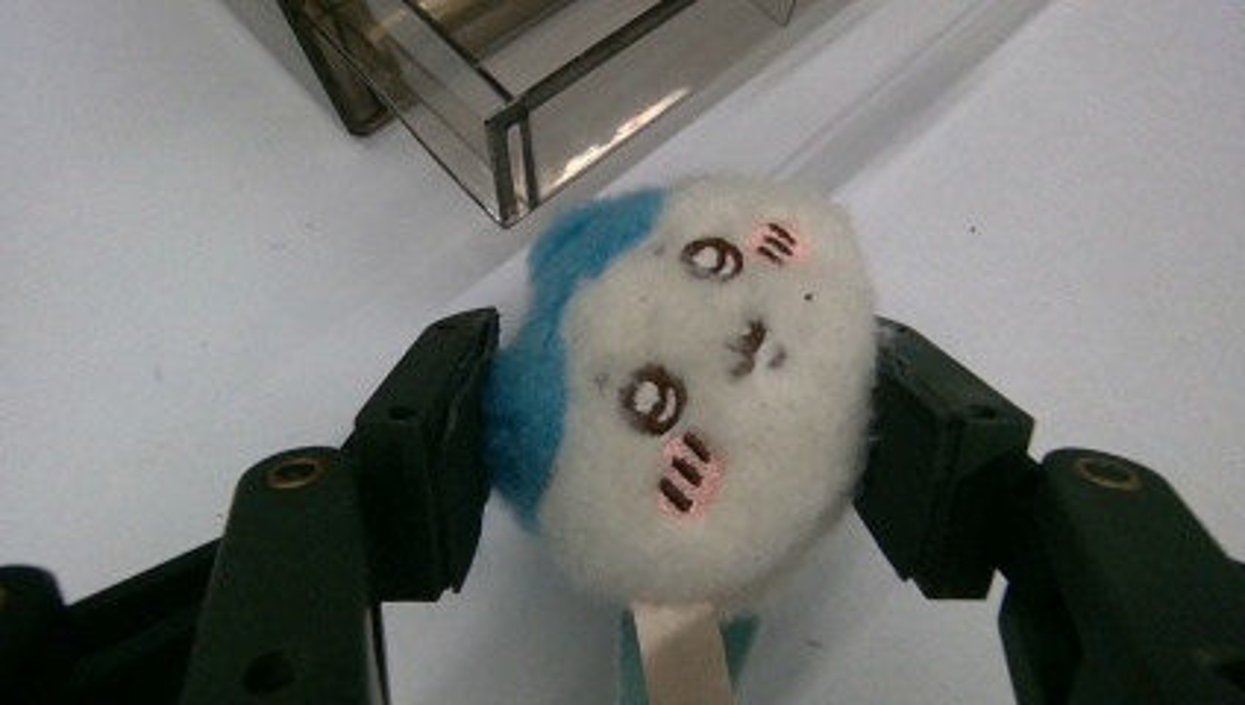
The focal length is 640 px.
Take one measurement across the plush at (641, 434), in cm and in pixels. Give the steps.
Actual size ≈ 4.6 cm
Edges: (492, 420), (863, 457)
Size in pixels = sqrt((863 - 492)^2 + (457 - 420)^2) = 373 px
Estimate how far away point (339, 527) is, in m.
0.06
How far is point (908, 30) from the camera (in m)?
0.19
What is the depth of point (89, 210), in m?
0.16
